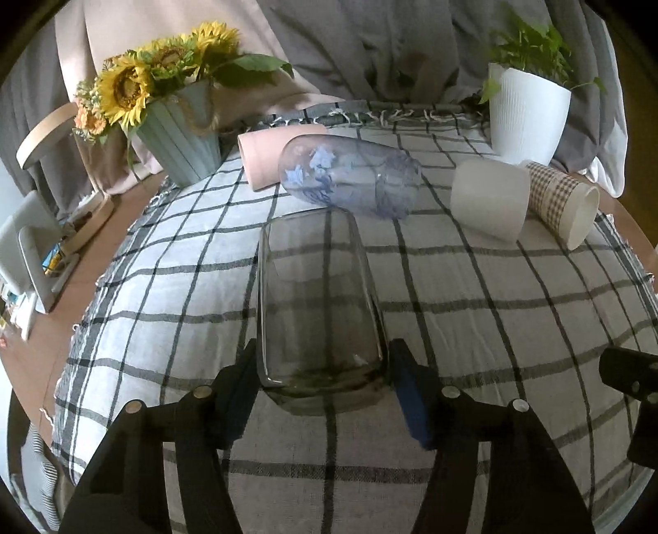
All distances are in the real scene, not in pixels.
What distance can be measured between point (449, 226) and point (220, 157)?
1.278ft

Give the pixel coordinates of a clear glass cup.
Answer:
(317, 304)

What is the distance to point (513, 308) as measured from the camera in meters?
0.145

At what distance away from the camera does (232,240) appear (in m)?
0.233

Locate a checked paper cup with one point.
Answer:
(564, 206)

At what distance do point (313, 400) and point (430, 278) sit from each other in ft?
0.401

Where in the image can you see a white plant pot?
(527, 111)

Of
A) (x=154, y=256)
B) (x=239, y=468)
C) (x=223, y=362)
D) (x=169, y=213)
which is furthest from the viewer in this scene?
(x=169, y=213)

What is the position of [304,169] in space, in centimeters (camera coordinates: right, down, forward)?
(-1.9, -9.5, 20.3)

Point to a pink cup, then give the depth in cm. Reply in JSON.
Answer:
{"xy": [267, 156], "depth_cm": 24.9}

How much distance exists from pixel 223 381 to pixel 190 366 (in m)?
0.097

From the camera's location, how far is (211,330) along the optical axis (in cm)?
17.0

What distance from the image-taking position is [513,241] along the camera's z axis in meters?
0.166

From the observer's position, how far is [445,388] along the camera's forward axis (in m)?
0.075

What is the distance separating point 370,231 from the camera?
0.696ft

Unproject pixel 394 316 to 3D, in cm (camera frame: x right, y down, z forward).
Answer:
(4.3, 2.4, 15.8)

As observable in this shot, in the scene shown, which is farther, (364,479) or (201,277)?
(201,277)

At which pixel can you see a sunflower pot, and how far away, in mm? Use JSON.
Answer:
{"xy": [181, 136], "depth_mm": 283}

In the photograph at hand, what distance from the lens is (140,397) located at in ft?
0.452

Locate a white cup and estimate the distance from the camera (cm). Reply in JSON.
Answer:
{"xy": [490, 197], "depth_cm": 15.9}

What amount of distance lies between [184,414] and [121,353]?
0.580 feet

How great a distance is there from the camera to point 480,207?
16.8 centimetres

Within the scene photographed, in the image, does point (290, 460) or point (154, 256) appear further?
point (154, 256)
